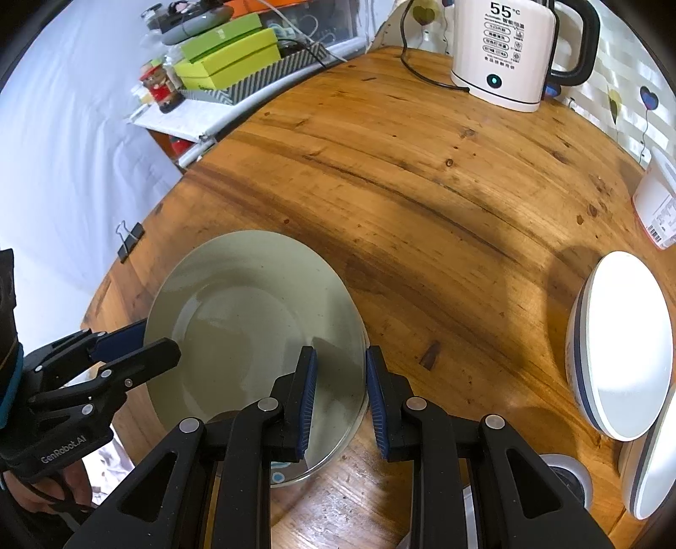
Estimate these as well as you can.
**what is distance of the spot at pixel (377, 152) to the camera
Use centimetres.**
21.8

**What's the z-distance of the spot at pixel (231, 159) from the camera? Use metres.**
0.257

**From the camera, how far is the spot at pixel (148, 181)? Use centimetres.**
80.2

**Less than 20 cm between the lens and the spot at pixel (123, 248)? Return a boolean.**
false

